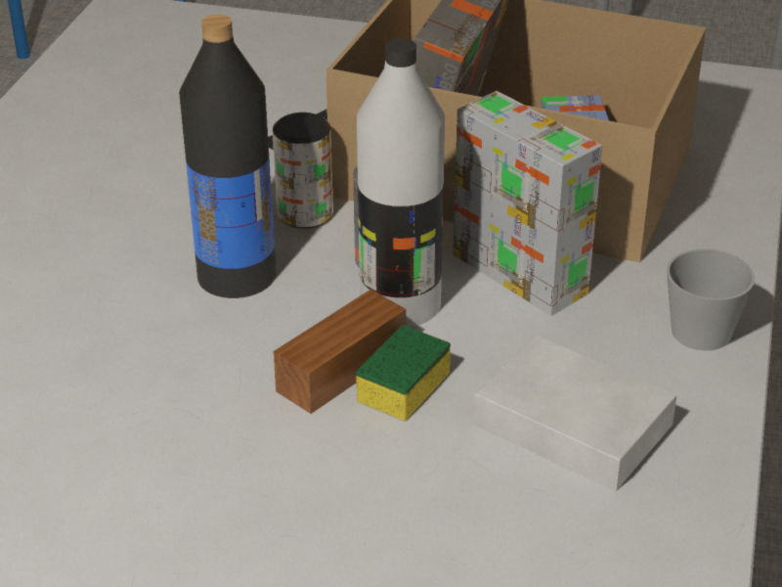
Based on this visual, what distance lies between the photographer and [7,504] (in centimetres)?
138.0

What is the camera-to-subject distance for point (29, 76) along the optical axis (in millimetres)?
2035

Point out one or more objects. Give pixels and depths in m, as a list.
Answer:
- can (303, 169): 1.687 m
- cup (707, 280): 1.586 m

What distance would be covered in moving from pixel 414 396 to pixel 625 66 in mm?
593

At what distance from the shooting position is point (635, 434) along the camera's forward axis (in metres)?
1.396

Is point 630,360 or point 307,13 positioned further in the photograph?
point 307,13

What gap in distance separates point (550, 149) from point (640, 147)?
0.134m

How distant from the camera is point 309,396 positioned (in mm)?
1467

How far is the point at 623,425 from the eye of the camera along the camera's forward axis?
140.7cm

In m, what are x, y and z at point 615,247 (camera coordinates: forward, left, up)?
(1.685, -0.253, 0.052)

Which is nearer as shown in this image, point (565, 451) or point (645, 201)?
point (565, 451)

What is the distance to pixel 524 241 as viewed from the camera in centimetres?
158.8

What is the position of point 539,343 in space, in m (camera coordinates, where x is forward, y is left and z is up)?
(1.505, -0.149, -0.051)

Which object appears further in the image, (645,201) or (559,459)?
(645,201)

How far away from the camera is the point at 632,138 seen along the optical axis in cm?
159.7

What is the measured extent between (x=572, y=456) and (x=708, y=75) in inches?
32.12

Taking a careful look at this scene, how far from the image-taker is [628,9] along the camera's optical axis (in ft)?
11.711

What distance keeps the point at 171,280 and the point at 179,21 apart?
0.638 m
